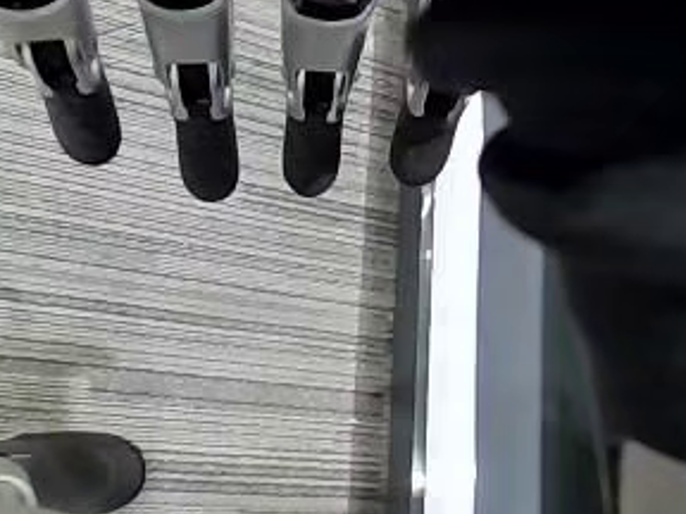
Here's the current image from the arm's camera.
| farther item, point (267, 353) vs point (213, 1) | point (267, 353) |
| farther item, point (284, 267) vs point (503, 179) | point (284, 267) |
| farther item, point (229, 398) vs point (677, 500) | point (229, 398) |
| viewer distance to point (158, 327) (metres) | 0.596 |
